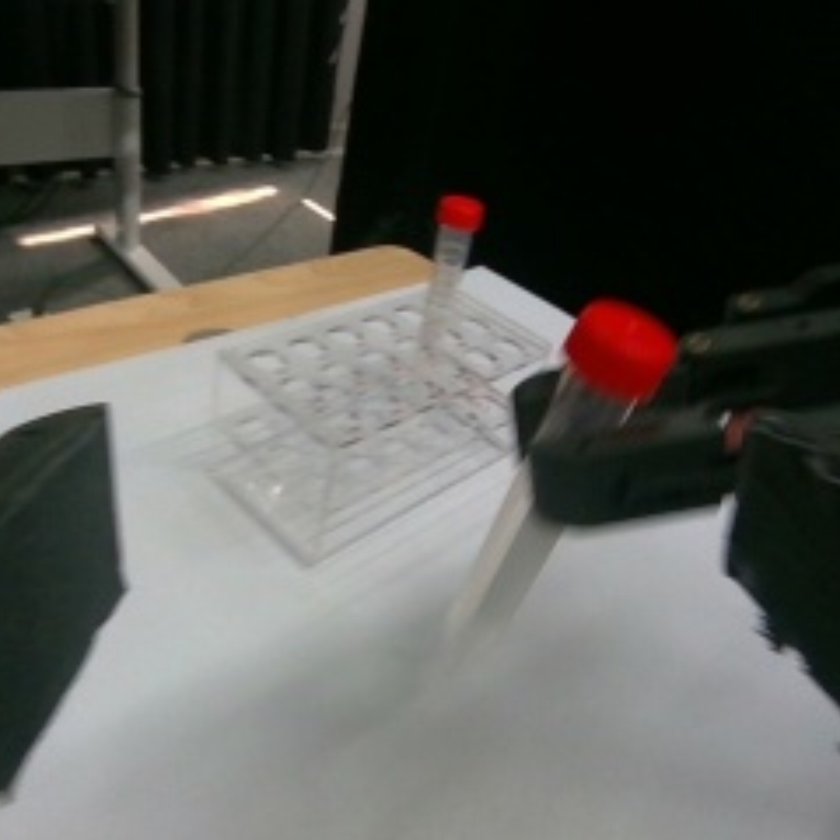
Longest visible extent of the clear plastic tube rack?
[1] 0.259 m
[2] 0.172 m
2

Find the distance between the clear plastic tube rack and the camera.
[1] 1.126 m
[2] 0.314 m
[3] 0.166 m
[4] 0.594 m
2

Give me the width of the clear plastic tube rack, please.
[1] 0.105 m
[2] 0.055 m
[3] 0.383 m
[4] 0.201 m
1

